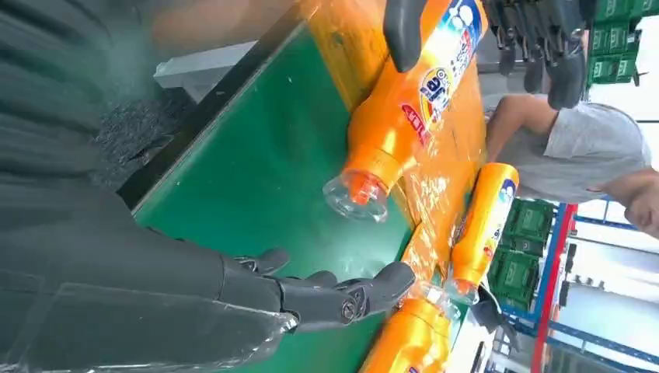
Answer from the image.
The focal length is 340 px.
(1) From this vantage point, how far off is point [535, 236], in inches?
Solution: 99.4
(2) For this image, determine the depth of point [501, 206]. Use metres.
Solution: 0.623
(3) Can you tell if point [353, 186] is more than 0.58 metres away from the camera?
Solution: No.
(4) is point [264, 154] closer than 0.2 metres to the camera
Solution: No.
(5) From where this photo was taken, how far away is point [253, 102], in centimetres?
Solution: 24.2
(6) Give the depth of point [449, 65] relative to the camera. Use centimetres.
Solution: 32.4
